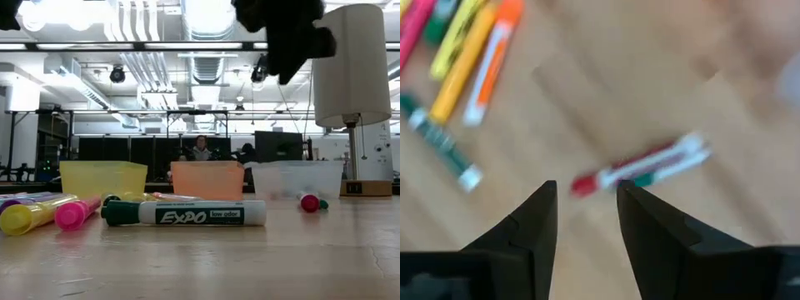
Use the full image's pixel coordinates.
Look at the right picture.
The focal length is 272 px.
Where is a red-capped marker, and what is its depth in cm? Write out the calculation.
Pixel: (643, 167)
Edges: (576, 196), (706, 144)
Size in pixels = sqrt((706 - 576)^2 + (196 - 144)^2) = 140 px
Real size: about 13.1 cm
Depth = focal length * real size / size in pixels = 272 * 13.1 / 140 = 25.5 cm
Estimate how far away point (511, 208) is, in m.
0.277
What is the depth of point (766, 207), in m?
0.248
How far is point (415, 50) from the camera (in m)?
0.268
